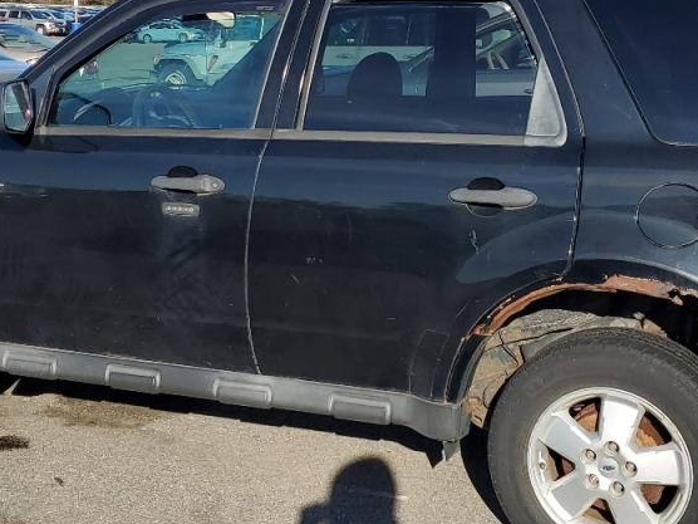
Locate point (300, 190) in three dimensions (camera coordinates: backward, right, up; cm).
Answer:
(-399, -16, 24)

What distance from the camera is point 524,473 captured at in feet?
12.4

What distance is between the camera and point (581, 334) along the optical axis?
372cm

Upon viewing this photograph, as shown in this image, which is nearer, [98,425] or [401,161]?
[401,161]

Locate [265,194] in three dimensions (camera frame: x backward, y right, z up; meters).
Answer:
(-4.04, -0.29, 0.23)

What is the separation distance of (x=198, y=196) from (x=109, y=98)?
0.69 m

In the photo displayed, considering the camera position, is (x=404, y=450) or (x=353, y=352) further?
(x=404, y=450)

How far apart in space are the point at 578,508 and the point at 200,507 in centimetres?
141

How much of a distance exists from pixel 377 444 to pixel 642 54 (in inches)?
80.9

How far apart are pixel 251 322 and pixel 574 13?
5.03ft

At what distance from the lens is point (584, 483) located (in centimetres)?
370

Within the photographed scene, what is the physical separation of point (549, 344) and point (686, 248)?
566mm

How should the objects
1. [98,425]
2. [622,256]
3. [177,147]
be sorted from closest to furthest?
1. [622,256]
2. [177,147]
3. [98,425]

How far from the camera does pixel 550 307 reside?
12.7 feet

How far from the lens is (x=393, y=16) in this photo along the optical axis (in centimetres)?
405

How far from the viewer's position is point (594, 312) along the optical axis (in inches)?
150

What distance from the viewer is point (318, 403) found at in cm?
410

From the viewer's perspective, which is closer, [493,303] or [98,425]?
[493,303]

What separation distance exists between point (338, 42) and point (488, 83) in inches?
23.2

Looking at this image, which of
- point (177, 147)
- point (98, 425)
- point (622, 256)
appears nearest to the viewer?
point (622, 256)

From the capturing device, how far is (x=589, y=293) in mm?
3761

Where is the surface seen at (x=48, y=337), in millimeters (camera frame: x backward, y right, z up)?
(-4542, -1150, -289)

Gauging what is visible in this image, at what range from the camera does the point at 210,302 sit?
165 inches
